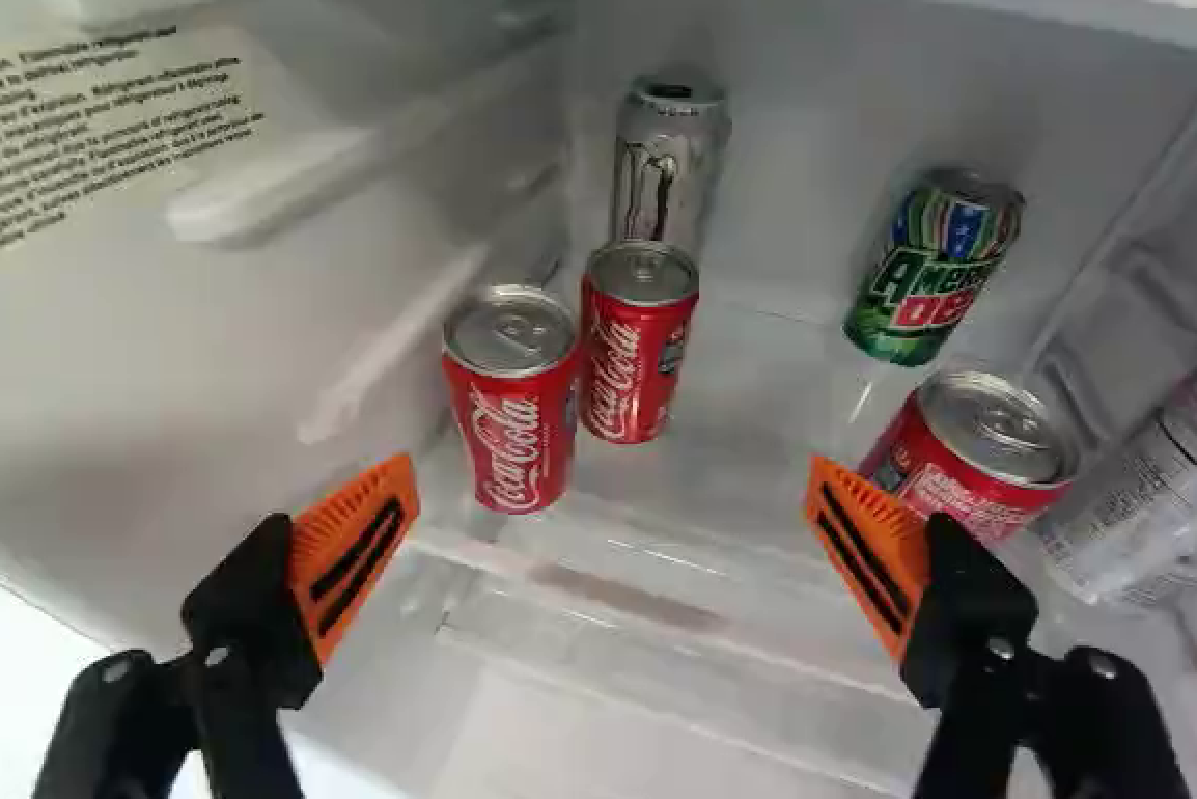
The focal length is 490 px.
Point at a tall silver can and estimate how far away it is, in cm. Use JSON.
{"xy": [671, 113], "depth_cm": 26.6}
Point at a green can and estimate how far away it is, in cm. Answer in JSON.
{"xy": [957, 221], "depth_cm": 28.0}
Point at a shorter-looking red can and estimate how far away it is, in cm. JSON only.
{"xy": [976, 449], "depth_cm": 17.3}
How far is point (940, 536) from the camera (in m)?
0.12
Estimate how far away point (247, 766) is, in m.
0.08
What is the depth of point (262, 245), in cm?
14.8
